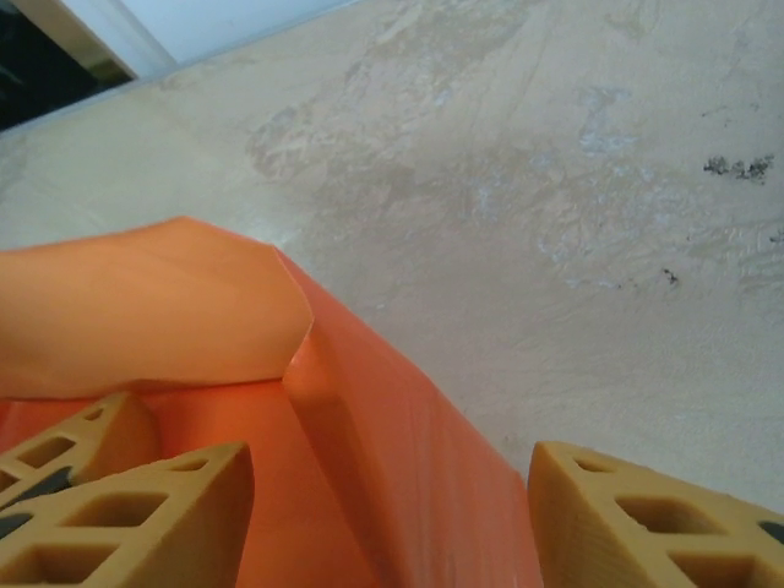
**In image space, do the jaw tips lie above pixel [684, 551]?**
Yes

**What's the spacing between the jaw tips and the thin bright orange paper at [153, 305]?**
About 6.4 cm

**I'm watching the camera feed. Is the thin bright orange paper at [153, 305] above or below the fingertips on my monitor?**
Above

